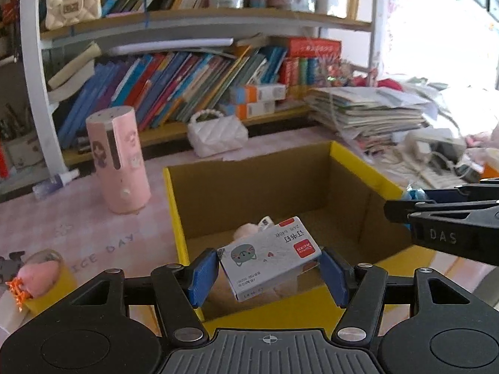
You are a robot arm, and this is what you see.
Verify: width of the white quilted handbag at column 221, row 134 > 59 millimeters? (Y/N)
Y.
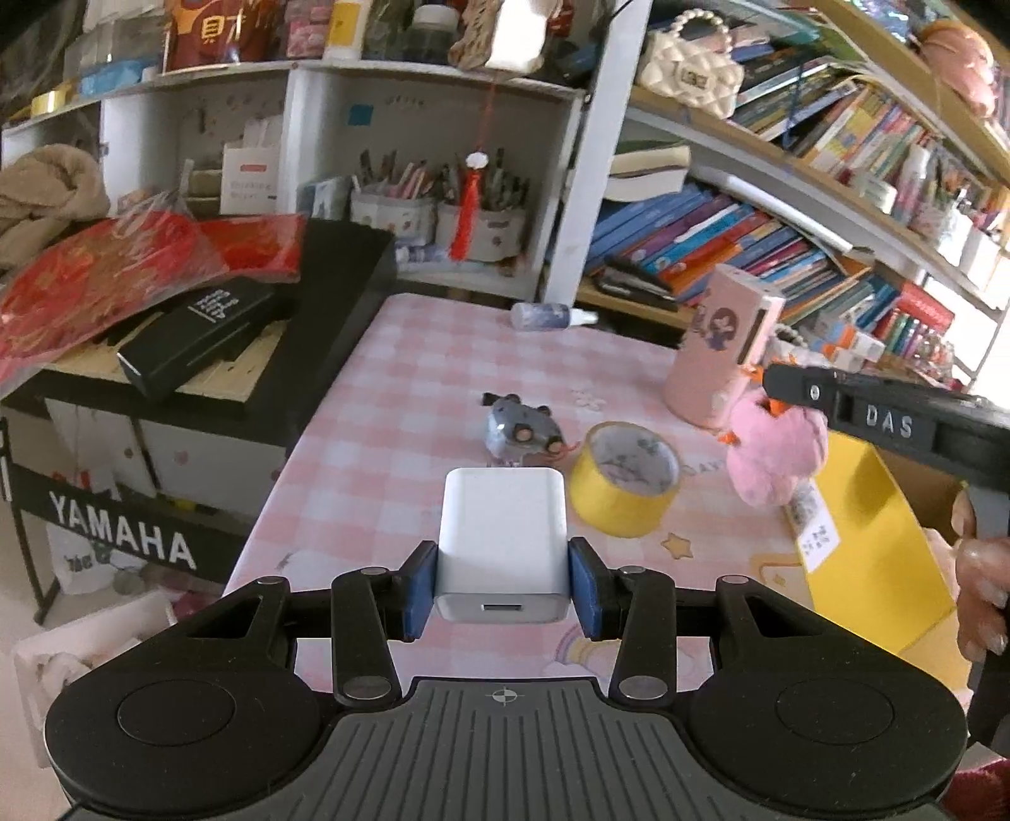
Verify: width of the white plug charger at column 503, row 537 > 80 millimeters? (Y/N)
N.
